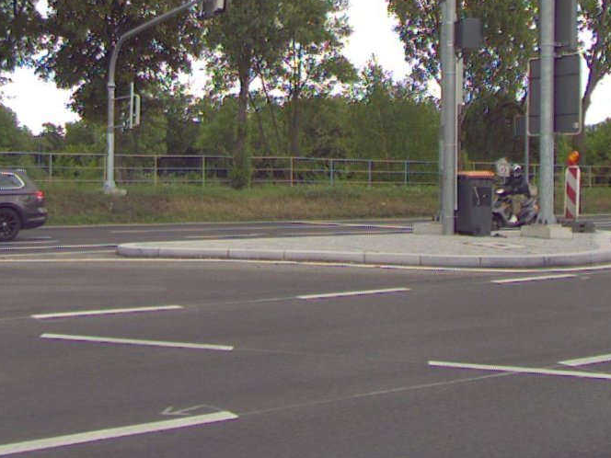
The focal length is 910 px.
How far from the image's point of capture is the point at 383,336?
7917mm

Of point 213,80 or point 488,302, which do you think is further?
point 213,80

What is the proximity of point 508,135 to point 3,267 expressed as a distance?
48208mm

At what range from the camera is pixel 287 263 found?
1230cm

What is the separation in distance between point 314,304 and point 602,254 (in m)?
6.57

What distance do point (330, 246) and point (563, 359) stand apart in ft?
20.3

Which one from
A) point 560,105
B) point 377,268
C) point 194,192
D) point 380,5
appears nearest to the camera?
point 377,268

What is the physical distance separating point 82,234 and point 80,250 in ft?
14.4

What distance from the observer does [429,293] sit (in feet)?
33.1

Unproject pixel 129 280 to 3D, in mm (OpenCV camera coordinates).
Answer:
(-2054, 574, 10392)

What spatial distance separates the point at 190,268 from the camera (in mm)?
11598

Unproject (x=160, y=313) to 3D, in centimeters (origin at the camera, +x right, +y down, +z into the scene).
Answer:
(-135, 74, 829)

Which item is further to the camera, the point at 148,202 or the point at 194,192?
the point at 194,192

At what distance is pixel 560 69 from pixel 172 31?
2050 centimetres

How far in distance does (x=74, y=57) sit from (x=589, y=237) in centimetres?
2577

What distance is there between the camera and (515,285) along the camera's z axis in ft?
36.2

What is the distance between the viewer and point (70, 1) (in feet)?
104

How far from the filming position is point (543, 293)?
10404 mm

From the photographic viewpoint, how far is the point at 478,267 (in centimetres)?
1238

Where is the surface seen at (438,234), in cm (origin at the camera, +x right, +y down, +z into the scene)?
(203, 7, 1476)

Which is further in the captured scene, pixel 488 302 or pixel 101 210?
pixel 101 210

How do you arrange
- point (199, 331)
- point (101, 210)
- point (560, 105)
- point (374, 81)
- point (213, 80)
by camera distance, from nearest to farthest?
point (199, 331) < point (560, 105) < point (101, 210) < point (213, 80) < point (374, 81)

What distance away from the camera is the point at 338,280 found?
10.8 meters
